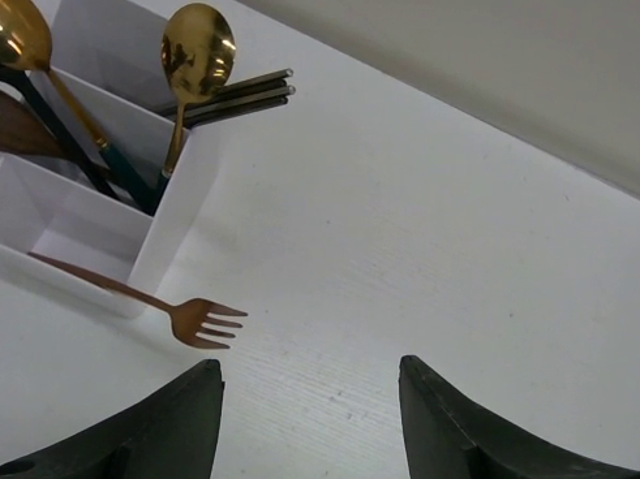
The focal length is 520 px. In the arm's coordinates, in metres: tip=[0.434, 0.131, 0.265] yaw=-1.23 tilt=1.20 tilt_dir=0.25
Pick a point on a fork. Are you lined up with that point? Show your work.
Fork: pixel (190, 318)
Where the gripper would land if lowered straight down: (251, 430)
Gap right in the picture ≈ -0.042 m
Gap up in the picture ≈ 0.050 m
Picture right, in the arm's axes = (cos(yaw), sin(yaw)) = (cos(-1.23), sin(-1.23)) = (0.334, -0.942)
Picture up, in the arm's axes = (-sin(yaw), cos(yaw)) = (0.942, 0.334)
Move = gap right × picture right + gap up × picture up = -0.042 × (0.334, -0.942) + 0.050 × (0.942, 0.334) = (0.033, 0.056) m
Target = tip + move = (0.434, 0.131) + (0.033, 0.056) = (0.467, 0.187) m
Length of the move = √(0.033² + 0.056²) = 0.065 m
Lined up (within 0.02 m)? 0.065 ≥ 0.02, so no
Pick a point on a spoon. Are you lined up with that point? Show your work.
Spoon: pixel (3, 22)
Where the gripper would land if lowered straight down: (251, 430)
Gap right in the picture ≈ -0.144 m
Gap up in the picture ≈ 0.190 m
Picture right, in the arm's axes = (cos(yaw), sin(yaw)) = (cos(-1.23), sin(-1.23)) = (0.334, -0.942)
Picture up, in the arm's axes = (-sin(yaw), cos(yaw)) = (0.942, 0.334)
Move = gap right × picture right + gap up × picture up = -0.144 × (0.334, -0.942) + 0.190 × (0.942, 0.334) = (0.131, 0.199) m
Target = tip + move = (0.434, 0.131) + (0.131, 0.199) = (0.565, 0.330) m
Length of the move = √(0.131² + 0.199²) = 0.238 m
Lined up (within 0.02 m)? 0.238 ≥ 0.02, so no
